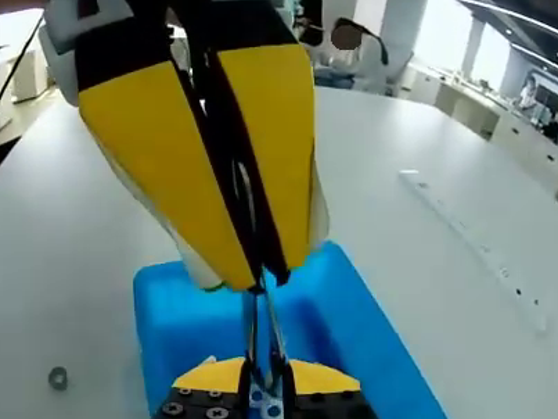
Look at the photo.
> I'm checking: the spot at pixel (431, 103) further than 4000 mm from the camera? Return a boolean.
False
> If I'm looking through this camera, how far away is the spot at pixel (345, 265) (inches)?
6.6 in
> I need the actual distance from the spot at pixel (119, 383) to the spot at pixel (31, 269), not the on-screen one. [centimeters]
13.0 cm
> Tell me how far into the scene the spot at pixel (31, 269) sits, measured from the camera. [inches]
6.8 in
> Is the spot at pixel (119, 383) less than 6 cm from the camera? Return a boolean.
False
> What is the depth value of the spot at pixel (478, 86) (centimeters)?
379.9 cm
